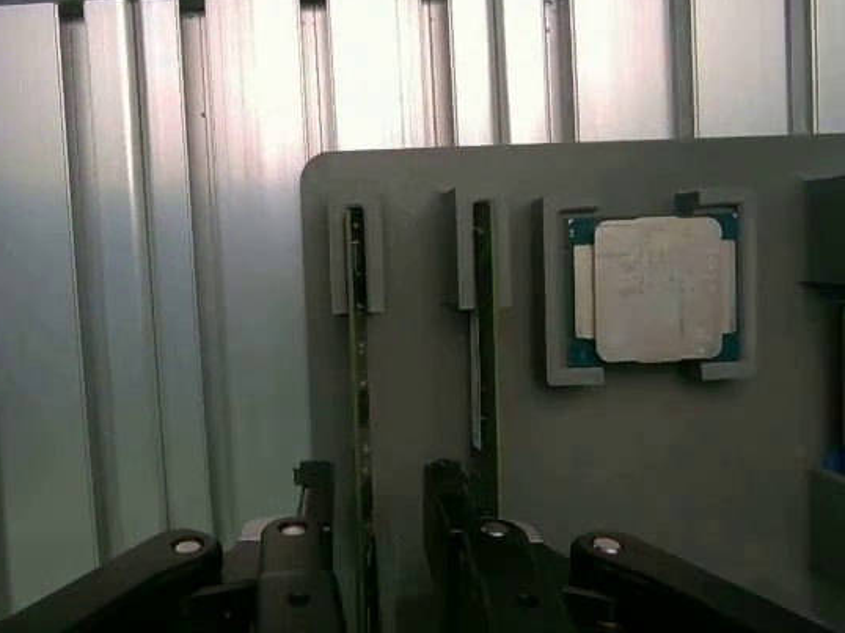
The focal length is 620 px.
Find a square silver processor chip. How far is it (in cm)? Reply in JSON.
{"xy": [657, 288], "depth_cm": 18.4}
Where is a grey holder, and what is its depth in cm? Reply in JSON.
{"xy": [594, 473], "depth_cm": 19.9}
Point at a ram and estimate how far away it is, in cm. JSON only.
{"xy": [355, 347], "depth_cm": 18.1}
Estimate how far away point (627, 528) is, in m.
0.200
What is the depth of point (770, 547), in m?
0.200
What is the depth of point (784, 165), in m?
0.197
